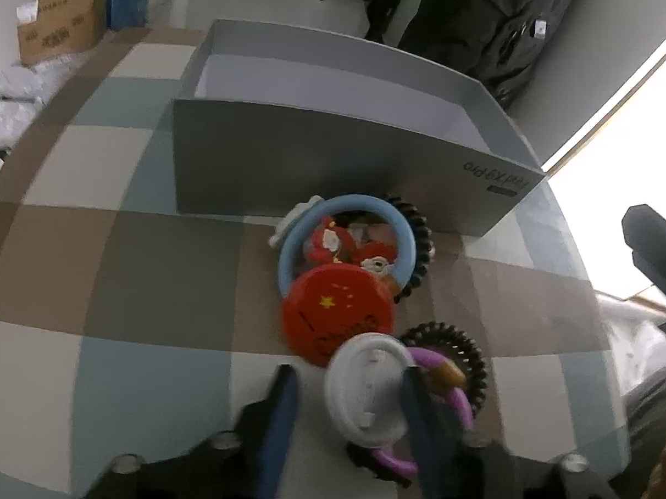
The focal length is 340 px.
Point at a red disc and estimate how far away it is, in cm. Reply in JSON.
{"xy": [334, 302], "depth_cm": 12.1}
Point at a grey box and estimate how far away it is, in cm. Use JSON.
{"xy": [282, 116], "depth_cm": 10.9}
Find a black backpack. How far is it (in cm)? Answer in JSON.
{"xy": [475, 27], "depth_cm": 35.0}
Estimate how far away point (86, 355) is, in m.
0.101
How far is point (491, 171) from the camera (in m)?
0.148
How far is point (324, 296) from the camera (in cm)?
12.1
